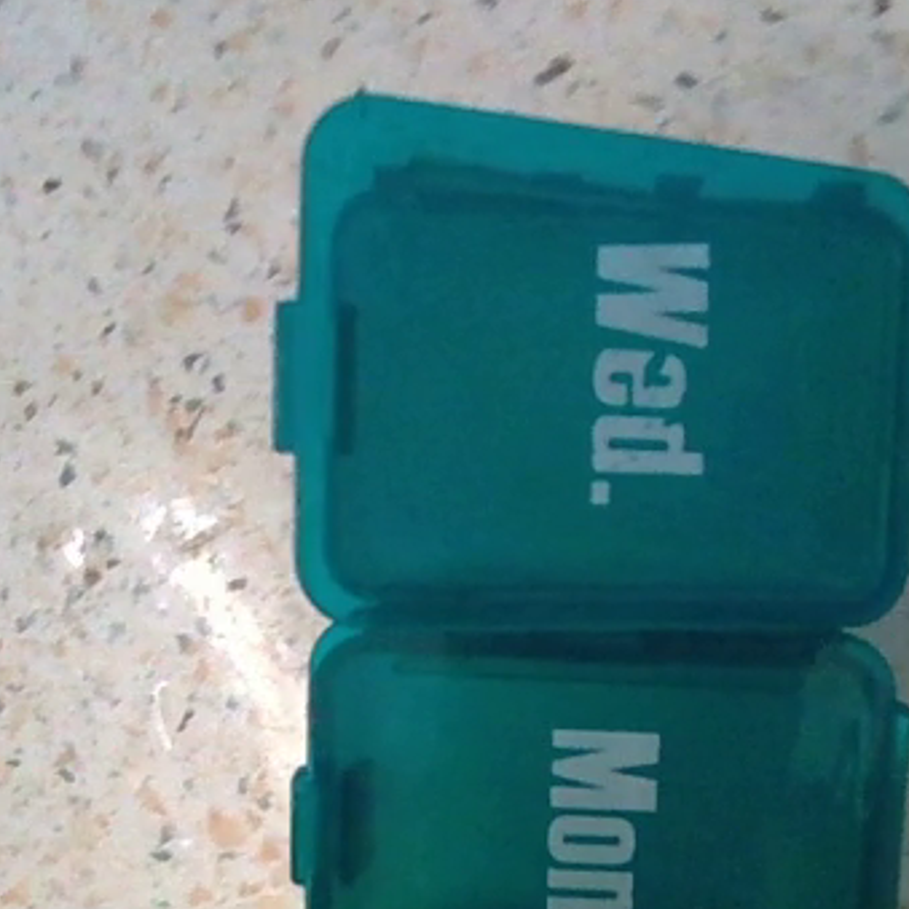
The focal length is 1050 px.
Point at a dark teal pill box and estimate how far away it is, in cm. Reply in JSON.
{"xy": [601, 374], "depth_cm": 6.5}
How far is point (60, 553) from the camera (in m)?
0.128
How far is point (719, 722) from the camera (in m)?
0.067
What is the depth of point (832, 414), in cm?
6.5
